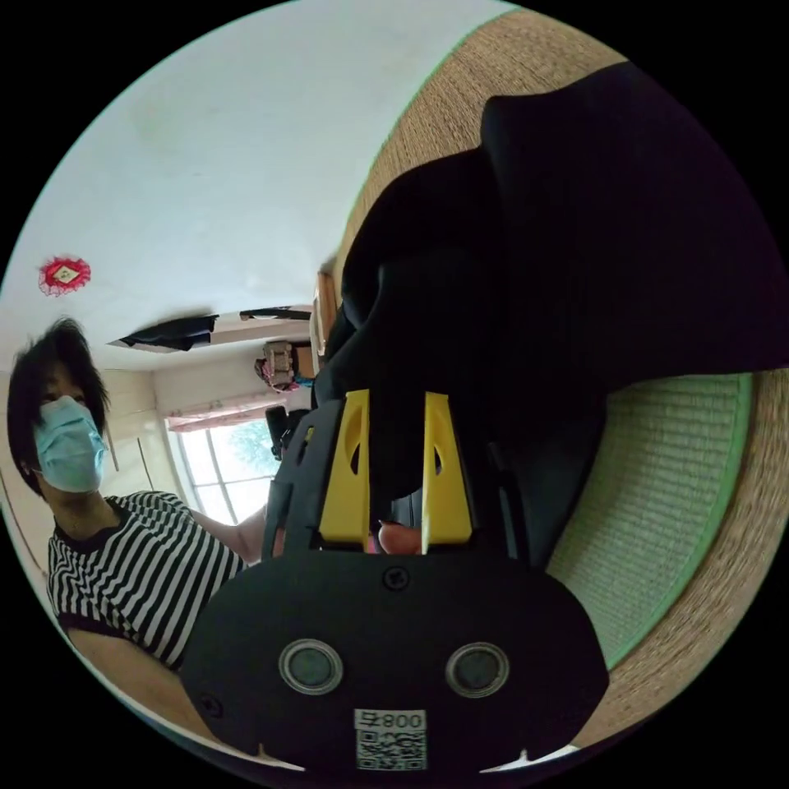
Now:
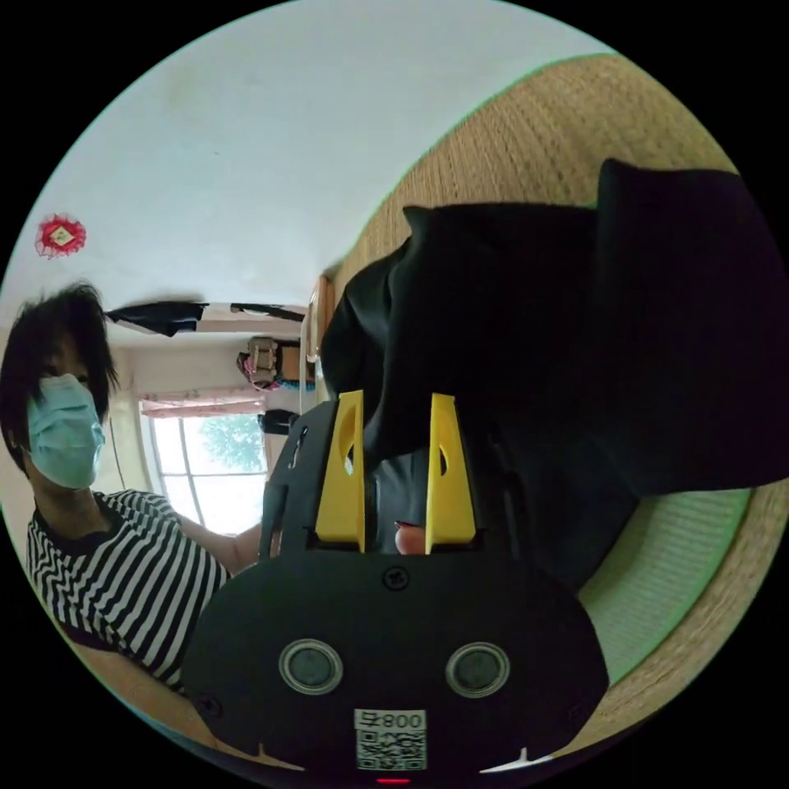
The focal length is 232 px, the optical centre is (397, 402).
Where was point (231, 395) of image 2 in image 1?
[253, 401]
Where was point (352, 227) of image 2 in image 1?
[337, 221]
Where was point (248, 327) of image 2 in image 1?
[261, 333]
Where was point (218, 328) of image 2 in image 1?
[232, 338]
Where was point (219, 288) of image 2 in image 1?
[225, 299]
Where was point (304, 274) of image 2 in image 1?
[303, 273]
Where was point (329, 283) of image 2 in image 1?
[327, 277]
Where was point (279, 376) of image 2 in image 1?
[298, 376]
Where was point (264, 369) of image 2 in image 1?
[281, 371]
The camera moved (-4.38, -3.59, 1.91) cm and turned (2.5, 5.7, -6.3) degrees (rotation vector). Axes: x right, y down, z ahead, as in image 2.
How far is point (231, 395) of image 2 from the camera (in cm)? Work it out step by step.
In image 1: (253, 401)
Lens distortion: too large to triangulate
Depth by eye ≈ 254.4 cm
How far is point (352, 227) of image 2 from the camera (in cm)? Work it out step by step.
In image 1: (337, 221)
Lens distortion: too large to triangulate
Depth by eye ≈ 48.5 cm
